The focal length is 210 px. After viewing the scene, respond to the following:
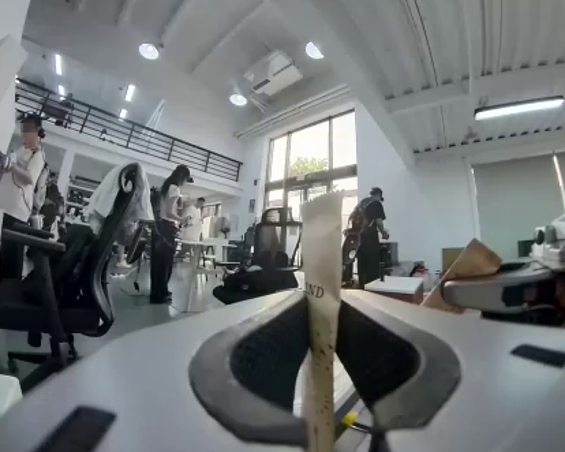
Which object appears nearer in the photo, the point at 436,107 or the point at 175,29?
the point at 436,107

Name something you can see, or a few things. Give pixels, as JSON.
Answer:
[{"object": "packet", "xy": [321, 301]}]

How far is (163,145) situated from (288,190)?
3.839 meters

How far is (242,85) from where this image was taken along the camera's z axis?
17.949 ft

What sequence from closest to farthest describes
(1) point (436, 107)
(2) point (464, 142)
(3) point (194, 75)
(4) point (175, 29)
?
1. (1) point (436, 107)
2. (2) point (464, 142)
3. (4) point (175, 29)
4. (3) point (194, 75)

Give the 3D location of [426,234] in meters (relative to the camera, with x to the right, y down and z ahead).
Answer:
(2.706, 0.249, 3.372)

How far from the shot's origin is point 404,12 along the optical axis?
0.906 metres

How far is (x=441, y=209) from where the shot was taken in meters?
3.184

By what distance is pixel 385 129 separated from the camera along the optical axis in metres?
2.364

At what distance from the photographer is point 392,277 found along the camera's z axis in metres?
1.969

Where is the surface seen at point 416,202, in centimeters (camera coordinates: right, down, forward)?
(261.2, -38.0, 348.4)

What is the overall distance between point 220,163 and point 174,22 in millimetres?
4249

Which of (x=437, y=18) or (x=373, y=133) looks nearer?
(x=437, y=18)

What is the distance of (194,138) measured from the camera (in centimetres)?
584.6

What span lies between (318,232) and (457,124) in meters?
3.762

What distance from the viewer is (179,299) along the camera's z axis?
2503 mm

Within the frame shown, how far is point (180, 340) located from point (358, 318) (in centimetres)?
7.0

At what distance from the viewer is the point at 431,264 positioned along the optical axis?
3.298 metres
